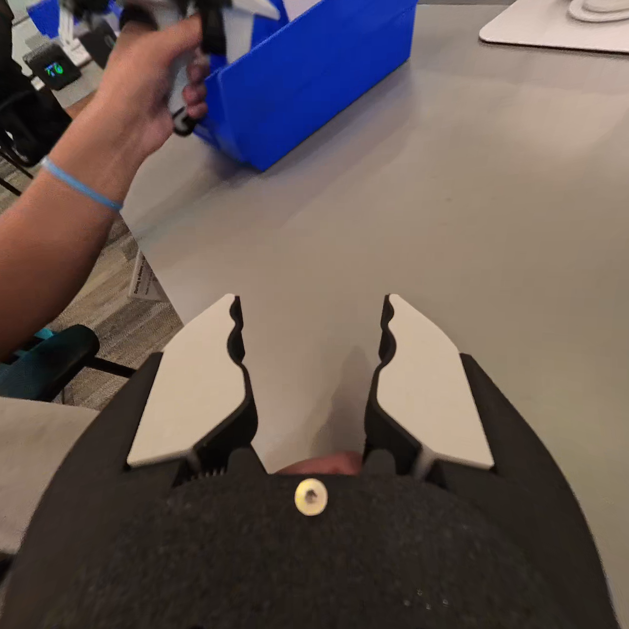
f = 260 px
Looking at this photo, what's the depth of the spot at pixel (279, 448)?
The camera is 17.1 centimeters from the spot at pixel (279, 448).
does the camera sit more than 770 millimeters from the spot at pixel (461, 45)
No
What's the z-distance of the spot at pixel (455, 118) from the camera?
About 27.7 centimeters.
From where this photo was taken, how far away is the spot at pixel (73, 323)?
Estimated at 146.0 centimeters.
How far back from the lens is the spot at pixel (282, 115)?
Its depth is about 29.1 centimeters.
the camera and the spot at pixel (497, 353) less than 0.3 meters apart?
Yes
